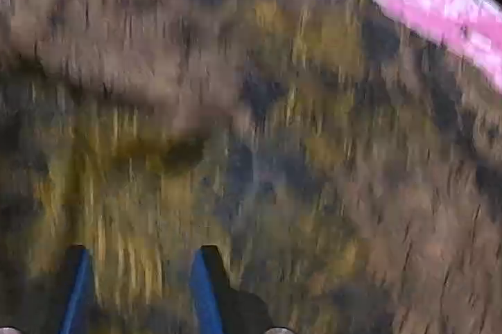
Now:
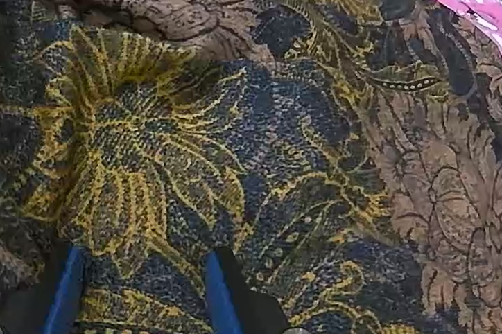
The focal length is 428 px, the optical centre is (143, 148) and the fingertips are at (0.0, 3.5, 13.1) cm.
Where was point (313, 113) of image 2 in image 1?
[291, 177]
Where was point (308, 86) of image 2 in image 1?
[286, 152]
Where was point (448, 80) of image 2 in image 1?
[431, 121]
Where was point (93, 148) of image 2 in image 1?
[92, 219]
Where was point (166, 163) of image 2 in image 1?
[158, 231]
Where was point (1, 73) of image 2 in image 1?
[2, 160]
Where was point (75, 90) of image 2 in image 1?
[73, 168]
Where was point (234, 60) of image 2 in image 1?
[217, 130]
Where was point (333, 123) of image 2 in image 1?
[310, 185]
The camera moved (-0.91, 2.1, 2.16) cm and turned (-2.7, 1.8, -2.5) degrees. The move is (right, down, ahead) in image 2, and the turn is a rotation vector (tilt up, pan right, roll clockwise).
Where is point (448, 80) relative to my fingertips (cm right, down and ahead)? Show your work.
Same point in image 1: (431, 121)
Lens distortion: too large to triangulate
Estimated depth ≈ 20.4 cm
Right of the camera ≈ 18.1 cm
Down from the camera ≈ -4.0 cm
From the fingertips = (right, down, depth) - fingertips = (18.1, -4.0, 20.4) - (0.0, 3.5, 13.1) = (18.1, -7.5, 7.3) cm
Between the fingers? no
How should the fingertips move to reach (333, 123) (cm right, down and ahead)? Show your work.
Same point in image 1: (310, 185)
Lens distortion: too large to triangulate
Estimated depth ≈ 15.6 cm
Right of the camera ≈ 7.5 cm
Down from the camera ≈ -1.0 cm
From the fingertips = (right, down, depth) - fingertips = (7.5, -1.0, 15.6) - (0.0, 3.5, 13.1) = (7.5, -4.5, 2.5) cm
Between the fingers? no
